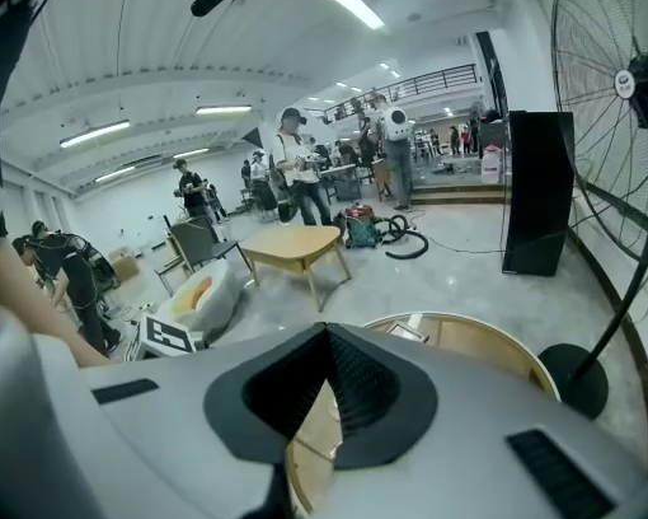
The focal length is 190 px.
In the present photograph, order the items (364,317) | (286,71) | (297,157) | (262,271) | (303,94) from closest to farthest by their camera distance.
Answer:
(364,317), (297,157), (262,271), (286,71), (303,94)

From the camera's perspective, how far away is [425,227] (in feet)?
7.027

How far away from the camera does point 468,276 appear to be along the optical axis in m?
1.259

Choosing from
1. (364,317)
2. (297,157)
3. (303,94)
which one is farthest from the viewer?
(303,94)

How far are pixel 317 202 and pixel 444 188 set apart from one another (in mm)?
2264

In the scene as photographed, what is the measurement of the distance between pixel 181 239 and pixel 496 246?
307.0 cm

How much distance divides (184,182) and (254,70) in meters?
2.394

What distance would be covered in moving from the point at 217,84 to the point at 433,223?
4383mm

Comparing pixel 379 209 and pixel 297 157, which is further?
pixel 379 209

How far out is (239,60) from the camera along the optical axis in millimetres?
1934

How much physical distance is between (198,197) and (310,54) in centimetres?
323.7

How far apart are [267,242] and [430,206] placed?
8.135ft

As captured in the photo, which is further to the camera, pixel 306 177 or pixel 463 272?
pixel 306 177

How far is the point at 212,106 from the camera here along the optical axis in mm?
2907

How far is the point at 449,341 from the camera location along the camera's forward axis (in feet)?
1.664

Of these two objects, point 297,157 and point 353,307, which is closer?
point 353,307

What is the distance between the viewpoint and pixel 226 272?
1464 millimetres

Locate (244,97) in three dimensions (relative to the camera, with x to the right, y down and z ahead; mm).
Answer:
(-1876, -3643, 3284)

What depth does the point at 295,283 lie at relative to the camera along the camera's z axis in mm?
1841

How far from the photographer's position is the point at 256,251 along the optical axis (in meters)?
1.513

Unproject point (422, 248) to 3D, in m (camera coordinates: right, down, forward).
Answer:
(0.942, -0.086, 1.712)

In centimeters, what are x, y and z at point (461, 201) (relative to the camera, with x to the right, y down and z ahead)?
(212.1, -83.1, 245.9)

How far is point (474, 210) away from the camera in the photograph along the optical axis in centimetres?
214.8
